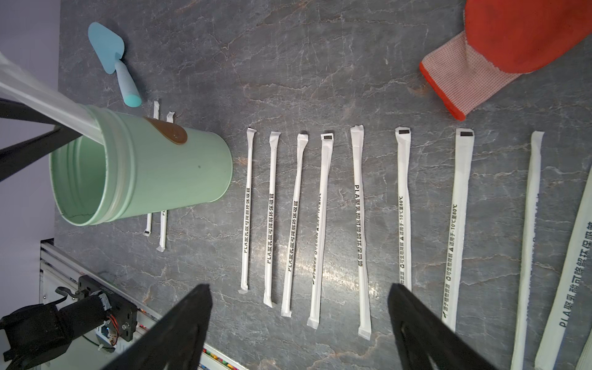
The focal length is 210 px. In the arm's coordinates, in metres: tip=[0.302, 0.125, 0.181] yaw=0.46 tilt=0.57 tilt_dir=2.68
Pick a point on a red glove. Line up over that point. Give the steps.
Red glove: pixel (516, 35)
Spot straight below the gripper: (348, 223)
Error right in the image ~ 0.144 m
Error up in the image ~ 0.170 m
Image right, in the arm's axes = (cos(yaw), sin(yaw)) = (cos(0.46), sin(0.46)) = (0.896, 0.444)
Image up, in the arm's axes = (-sin(yaw), cos(yaw)) = (-0.444, 0.896)
Move = error right * image right + error up * image up = 0.144 * (0.896, 0.444) + 0.170 * (-0.444, 0.896) = (0.054, 0.216) m
Goal = tip + move = (0.302, 0.125) + (0.054, 0.216) = (0.356, 0.341) m
Length of the move = sqrt(0.054**2 + 0.216**2) = 0.223 m
Already lined up (within 0.02 m)? 0.223 >= 0.02, so no
